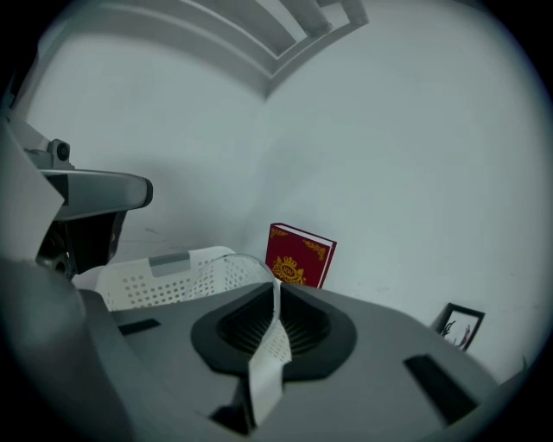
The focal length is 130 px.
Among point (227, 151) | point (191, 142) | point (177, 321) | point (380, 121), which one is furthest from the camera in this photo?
point (227, 151)

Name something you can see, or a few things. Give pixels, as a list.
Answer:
- basket (155, 280)

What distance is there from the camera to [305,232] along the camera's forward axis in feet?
1.071

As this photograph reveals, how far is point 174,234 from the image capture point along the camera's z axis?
1.232ft

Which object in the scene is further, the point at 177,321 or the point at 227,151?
the point at 227,151

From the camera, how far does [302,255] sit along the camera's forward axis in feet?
0.940

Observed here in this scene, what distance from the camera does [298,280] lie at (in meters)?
0.295

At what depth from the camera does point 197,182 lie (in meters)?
0.399

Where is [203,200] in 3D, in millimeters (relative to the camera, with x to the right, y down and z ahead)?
(-266, -65, 432)

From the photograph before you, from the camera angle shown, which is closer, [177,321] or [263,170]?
[177,321]

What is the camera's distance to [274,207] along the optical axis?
0.466 meters

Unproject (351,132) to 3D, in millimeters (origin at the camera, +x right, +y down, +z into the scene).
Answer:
(203, -236, 291)

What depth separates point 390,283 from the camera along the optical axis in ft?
0.792

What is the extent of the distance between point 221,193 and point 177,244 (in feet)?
0.817

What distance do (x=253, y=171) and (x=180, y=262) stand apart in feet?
1.440

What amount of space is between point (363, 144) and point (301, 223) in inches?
11.13

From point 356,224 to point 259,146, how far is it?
0.472m

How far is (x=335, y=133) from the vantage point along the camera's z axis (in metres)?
0.318
